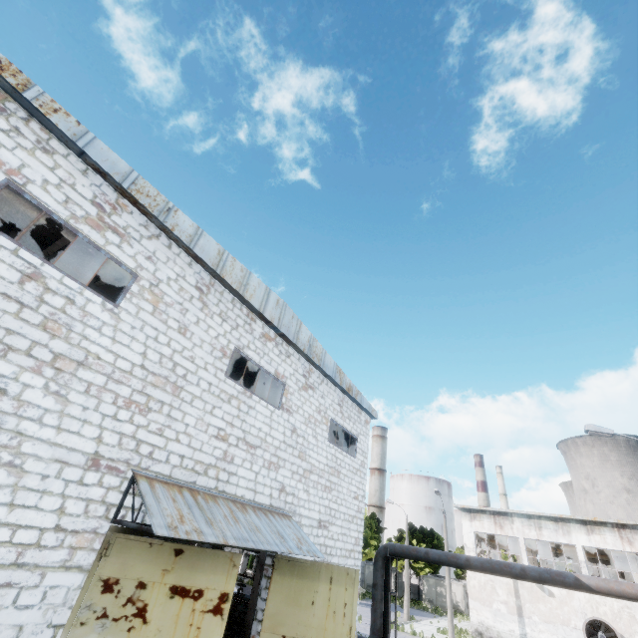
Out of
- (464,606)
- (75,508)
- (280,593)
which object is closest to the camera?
(75,508)

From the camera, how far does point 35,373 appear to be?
5926 millimetres

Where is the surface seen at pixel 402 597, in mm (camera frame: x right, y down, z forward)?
(11971, 40069, 45875)

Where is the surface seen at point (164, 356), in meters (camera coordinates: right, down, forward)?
(-3.95, 0.96, 8.19)

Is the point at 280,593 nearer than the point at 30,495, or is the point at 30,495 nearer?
the point at 30,495

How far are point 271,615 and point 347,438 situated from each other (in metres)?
9.32

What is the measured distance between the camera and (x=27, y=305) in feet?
19.7

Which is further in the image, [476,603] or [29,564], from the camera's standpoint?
[476,603]

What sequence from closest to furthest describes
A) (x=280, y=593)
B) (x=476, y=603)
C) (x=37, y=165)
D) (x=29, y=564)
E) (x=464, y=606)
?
(x=29, y=564), (x=37, y=165), (x=280, y=593), (x=476, y=603), (x=464, y=606)

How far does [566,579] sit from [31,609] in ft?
57.7

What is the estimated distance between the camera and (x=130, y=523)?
6.18m

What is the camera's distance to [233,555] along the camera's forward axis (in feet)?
23.9

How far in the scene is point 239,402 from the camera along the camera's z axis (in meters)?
10.0

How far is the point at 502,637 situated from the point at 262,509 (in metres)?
30.5

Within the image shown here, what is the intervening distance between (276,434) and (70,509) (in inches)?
242

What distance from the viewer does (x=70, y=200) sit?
698 centimetres

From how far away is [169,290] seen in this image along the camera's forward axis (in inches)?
341

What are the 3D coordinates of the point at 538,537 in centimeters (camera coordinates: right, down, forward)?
(1930, 1922, 2802)

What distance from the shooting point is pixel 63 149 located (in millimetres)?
7055

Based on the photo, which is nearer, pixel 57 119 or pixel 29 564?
pixel 29 564

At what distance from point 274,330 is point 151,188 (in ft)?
19.7

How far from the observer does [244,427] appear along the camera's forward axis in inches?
395

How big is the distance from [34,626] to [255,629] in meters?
6.16
